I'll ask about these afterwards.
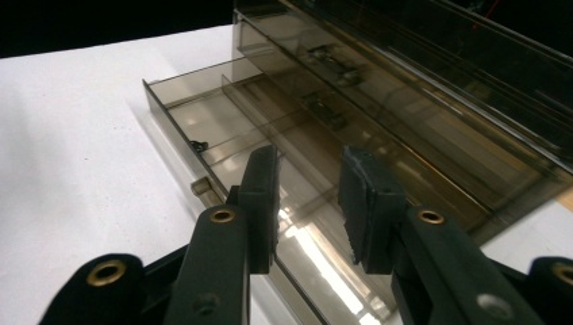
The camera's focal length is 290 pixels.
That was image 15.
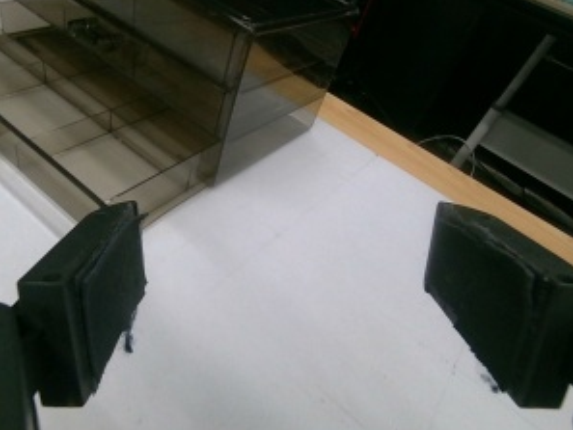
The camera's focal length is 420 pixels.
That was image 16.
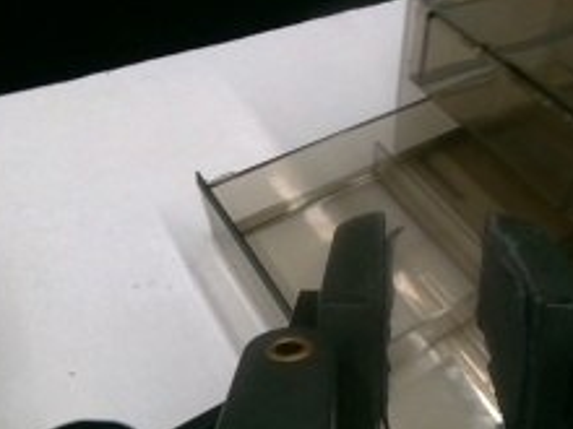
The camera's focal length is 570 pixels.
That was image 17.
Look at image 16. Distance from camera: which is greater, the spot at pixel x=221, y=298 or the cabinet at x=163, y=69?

cabinet at x=163, y=69

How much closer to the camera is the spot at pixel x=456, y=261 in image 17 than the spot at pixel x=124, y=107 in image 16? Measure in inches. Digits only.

4.2

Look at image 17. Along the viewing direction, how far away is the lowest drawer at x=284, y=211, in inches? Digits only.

8.3

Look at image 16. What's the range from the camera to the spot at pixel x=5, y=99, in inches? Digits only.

10.5

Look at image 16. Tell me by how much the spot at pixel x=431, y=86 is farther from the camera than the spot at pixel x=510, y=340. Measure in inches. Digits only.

57.9

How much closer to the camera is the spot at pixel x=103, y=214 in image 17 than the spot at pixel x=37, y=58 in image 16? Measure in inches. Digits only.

3.6

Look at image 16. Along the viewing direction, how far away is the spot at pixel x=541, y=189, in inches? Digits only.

60.1

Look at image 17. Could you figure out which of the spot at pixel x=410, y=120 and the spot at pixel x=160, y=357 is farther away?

spot at pixel x=410, y=120

